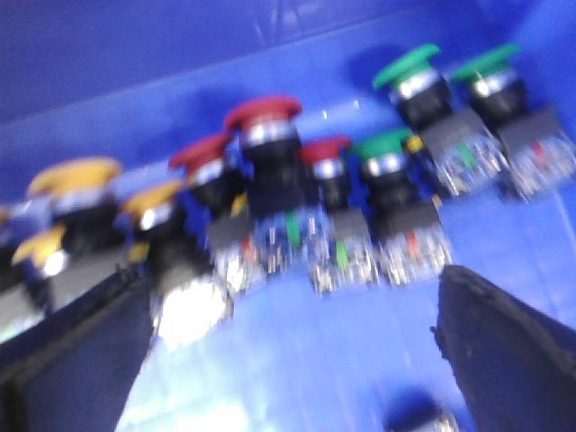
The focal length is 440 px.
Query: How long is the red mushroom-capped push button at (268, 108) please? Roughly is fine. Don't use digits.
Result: Thirty-five millimetres
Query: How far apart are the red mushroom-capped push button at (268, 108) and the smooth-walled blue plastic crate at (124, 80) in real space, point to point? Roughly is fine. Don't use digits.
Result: Eighty-three millimetres
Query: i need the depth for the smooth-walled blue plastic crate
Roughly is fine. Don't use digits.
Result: Two hundred twenty-four millimetres
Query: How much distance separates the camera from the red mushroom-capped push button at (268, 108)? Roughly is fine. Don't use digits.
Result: One hundred ninety-one millimetres
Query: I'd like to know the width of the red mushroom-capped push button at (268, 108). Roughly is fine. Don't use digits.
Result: Ten millimetres
